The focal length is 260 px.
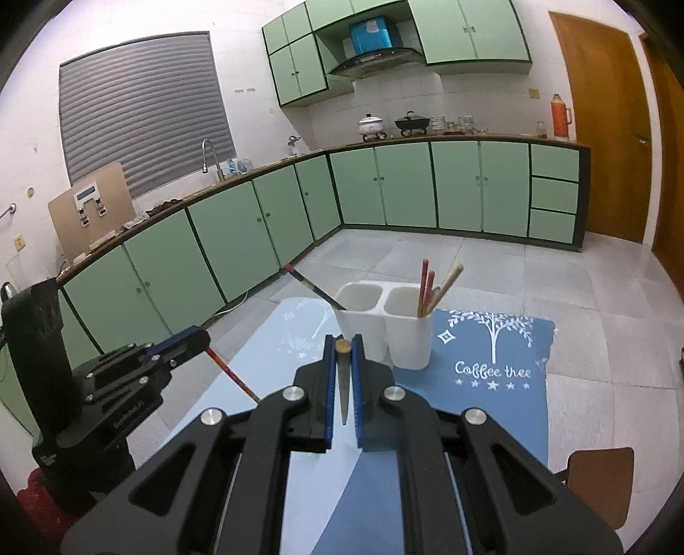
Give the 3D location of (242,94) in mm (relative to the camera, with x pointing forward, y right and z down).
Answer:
(1871, -942, -1734)

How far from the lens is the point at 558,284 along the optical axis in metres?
1.157

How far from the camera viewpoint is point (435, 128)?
165.9cm

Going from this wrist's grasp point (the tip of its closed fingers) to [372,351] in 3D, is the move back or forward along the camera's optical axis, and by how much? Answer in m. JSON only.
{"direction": "forward", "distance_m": 0.292}

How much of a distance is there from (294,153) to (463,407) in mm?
2670

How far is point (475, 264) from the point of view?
154.6 centimetres

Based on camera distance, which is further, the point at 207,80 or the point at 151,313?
the point at 207,80

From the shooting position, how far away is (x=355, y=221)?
7.961 ft

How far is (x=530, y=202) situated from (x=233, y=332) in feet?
7.025

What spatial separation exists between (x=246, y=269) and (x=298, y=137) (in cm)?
158.6

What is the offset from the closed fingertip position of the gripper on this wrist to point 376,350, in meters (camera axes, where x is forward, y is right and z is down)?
(0.290, 0.054, 0.080)

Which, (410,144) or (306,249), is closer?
(410,144)

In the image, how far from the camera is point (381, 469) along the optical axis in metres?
0.270

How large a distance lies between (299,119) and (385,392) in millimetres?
3048

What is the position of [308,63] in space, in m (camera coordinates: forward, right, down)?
(1.792, -0.316, -1.997)

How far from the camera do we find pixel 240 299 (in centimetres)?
172.4

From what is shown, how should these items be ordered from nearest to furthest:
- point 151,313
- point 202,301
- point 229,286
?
1. point 151,313
2. point 202,301
3. point 229,286

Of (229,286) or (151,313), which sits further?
(229,286)

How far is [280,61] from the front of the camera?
6.208 ft

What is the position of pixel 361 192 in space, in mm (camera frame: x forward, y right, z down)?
(2218, 165, -763)

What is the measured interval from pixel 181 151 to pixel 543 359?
2.358 meters

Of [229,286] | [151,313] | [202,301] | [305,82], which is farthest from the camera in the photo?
[305,82]

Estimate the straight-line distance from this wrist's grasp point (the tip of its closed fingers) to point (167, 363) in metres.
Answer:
0.126

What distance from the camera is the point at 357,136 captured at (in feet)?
8.039

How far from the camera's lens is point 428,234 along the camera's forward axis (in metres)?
2.054

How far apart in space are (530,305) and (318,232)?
1737 mm

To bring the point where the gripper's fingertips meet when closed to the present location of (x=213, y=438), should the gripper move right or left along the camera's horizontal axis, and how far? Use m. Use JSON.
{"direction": "left", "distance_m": 0.039}
